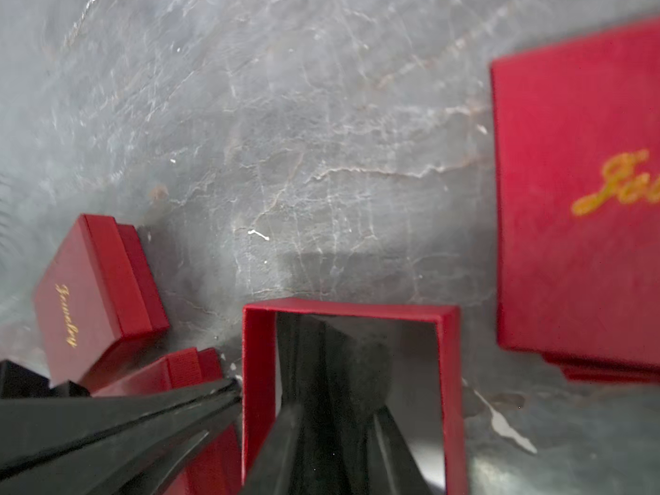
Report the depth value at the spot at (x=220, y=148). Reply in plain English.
The spot at (x=220, y=148) is at a depth of 18.8 centimeters.

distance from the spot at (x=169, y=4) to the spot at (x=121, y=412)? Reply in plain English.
A straight line from the spot at (x=169, y=4) to the spot at (x=121, y=412) would be 24.4 centimeters long.

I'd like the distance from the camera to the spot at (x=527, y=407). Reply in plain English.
The z-distance from the camera to the spot at (x=527, y=407) is 10.8 centimeters.

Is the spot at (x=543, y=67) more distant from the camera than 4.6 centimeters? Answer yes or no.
yes

